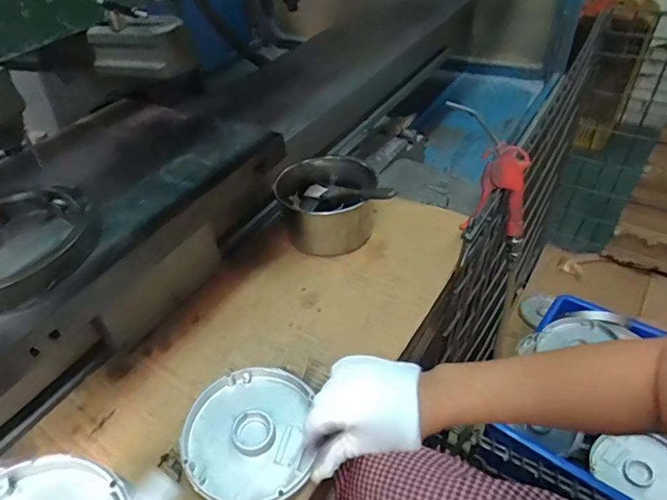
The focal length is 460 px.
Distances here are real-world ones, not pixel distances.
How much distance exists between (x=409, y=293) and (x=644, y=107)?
1993 mm

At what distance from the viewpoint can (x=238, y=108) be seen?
60.77 inches

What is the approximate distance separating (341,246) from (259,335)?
0.609ft

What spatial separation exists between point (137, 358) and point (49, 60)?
360 millimetres

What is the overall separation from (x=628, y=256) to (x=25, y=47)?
1705 millimetres

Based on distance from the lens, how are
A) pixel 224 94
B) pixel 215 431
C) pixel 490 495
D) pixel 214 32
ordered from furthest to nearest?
pixel 224 94
pixel 214 32
pixel 490 495
pixel 215 431

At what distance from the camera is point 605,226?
1.558 meters

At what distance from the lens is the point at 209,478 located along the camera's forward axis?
16.98 inches

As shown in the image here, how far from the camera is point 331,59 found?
1.222 m

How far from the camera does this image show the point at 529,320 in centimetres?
134.8

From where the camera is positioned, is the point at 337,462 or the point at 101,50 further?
the point at 337,462

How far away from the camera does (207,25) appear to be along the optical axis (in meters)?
1.332

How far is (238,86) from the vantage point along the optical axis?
146.3cm

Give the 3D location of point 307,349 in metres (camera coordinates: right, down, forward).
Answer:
(-0.031, 0.119, 0.547)

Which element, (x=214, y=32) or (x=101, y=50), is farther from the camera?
(x=214, y=32)

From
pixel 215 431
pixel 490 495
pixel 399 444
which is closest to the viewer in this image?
pixel 399 444

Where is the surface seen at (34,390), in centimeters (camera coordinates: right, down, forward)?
(-32.3, 15.2, 47.8)

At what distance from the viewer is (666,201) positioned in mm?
1343

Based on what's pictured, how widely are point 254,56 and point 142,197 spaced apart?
98.5cm

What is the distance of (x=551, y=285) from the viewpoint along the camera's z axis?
1588mm

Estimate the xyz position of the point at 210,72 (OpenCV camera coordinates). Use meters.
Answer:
(-0.400, -0.573, 1.467)

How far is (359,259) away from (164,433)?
1.111 ft
